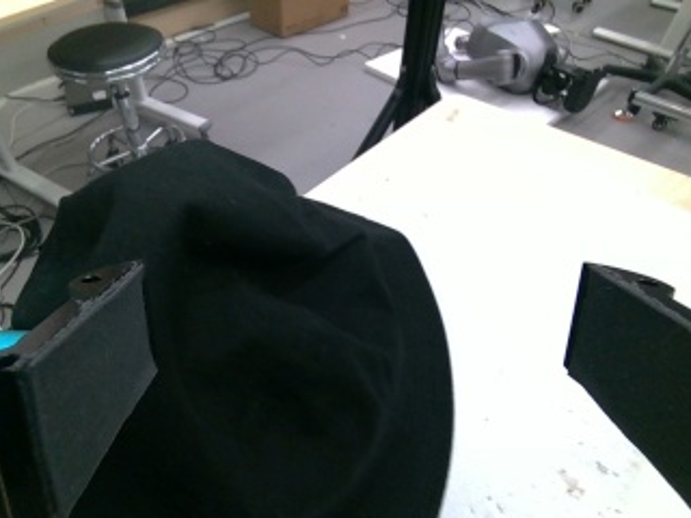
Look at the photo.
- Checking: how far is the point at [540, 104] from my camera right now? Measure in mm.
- 2011 mm
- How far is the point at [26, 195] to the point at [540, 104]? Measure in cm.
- 200.1 cm
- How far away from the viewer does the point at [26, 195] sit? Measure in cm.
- 150.2 cm
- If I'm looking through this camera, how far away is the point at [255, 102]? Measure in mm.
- 2028 mm
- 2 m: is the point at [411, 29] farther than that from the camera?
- no
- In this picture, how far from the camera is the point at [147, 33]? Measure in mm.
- 1315 mm
